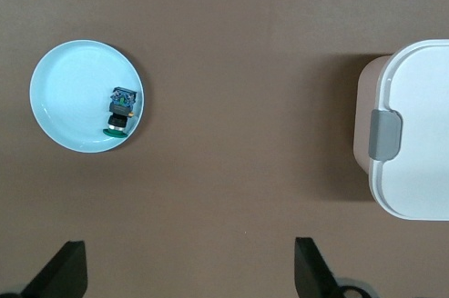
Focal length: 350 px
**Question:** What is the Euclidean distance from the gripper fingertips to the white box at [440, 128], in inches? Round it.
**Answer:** 16 inches

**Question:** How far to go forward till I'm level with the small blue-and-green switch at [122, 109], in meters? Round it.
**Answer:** 0.40 meters

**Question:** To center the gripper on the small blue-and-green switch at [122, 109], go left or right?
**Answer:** left

